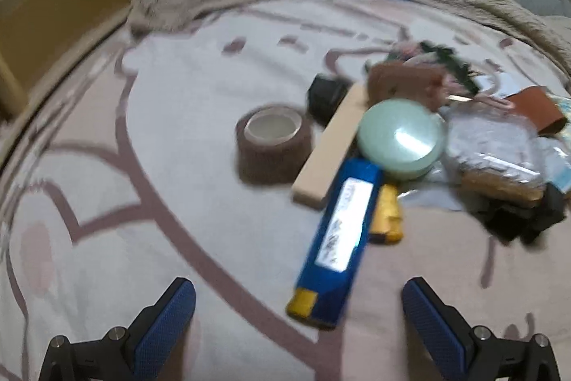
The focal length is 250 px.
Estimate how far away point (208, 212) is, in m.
0.124
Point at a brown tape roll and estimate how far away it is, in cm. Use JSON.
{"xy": [274, 142], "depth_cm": 11.7}
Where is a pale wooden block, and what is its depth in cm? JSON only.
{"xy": [331, 150], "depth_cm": 13.2}
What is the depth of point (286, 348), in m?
0.094
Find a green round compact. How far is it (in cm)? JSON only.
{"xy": [401, 137], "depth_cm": 12.3}
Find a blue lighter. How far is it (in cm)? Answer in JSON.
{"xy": [336, 243], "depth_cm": 10.9}
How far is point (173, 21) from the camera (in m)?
0.240
